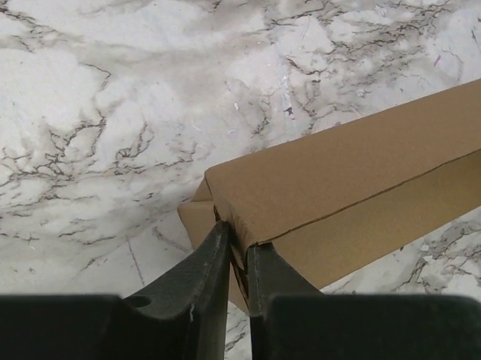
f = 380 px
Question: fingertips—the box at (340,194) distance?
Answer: My estimate: 42mm.

